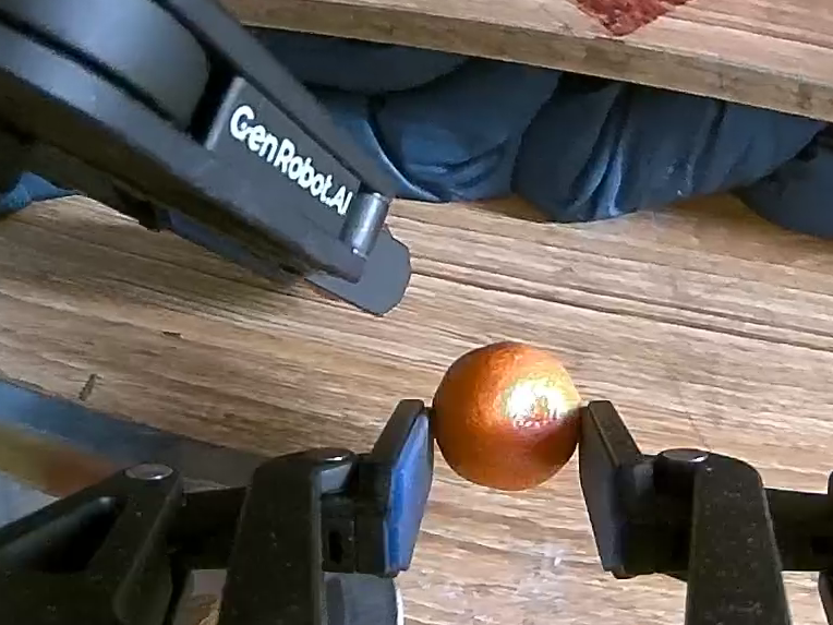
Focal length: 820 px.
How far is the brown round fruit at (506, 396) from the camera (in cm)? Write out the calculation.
True size ~ 2.6 cm
Opposite edges: (506, 341), (506, 490)
Apparent size = 490 - 341 = 149 px
Distance from the camera = focal length * true size / apparent size = 820 * 2.6 / 149 = 14.3 cm
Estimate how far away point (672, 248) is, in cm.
23.8
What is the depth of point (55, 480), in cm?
17.7
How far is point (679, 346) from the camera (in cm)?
21.7
